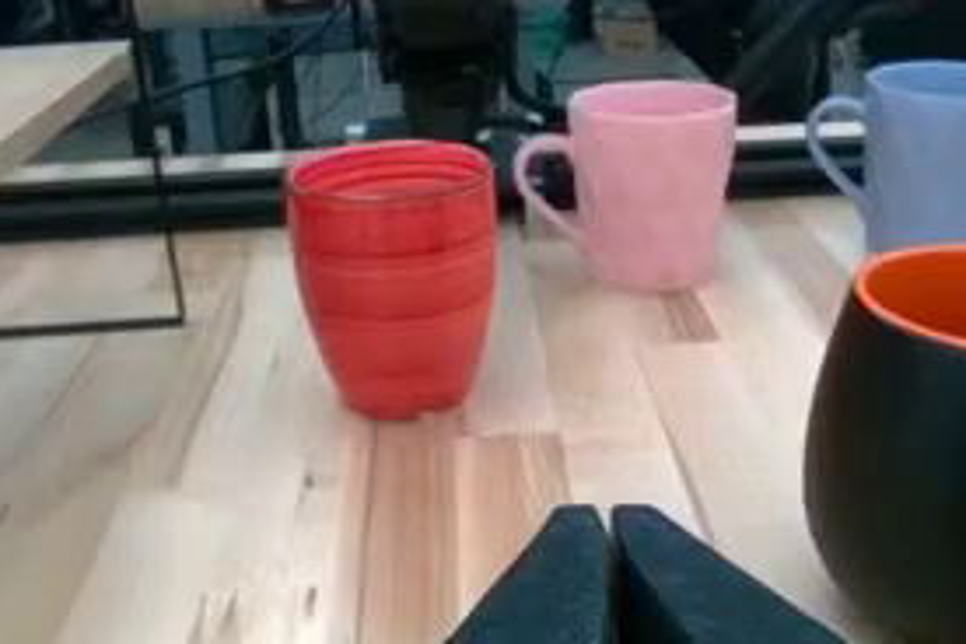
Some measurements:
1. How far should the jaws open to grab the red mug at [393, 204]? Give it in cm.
A gripper closing on the red mug at [393, 204] needs an opening of about 8.0 cm.
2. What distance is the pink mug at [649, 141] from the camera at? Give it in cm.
The scene depth at the pink mug at [649, 141] is 56.4 cm.
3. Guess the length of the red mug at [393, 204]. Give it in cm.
The true length of the red mug at [393, 204], not its pixel size, is 11.9 cm.
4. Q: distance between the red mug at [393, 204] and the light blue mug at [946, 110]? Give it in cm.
As the crow flies, the red mug at [393, 204] to the light blue mug at [946, 110] is 31.6 cm.
